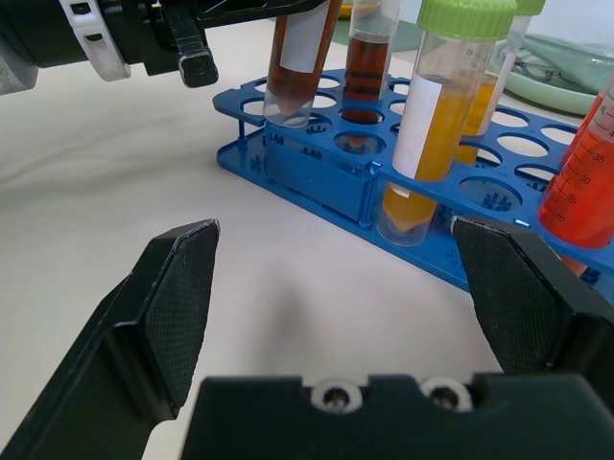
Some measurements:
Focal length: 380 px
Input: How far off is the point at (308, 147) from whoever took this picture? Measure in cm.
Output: 21.1 centimeters.
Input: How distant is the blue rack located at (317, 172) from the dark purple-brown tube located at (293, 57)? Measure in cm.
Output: 6.0 centimeters.
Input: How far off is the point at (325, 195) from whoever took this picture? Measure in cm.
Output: 21.5 centimeters.
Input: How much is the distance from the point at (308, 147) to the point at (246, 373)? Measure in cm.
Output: 12.4 centimeters.
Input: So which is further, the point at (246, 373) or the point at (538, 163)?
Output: The point at (538, 163).
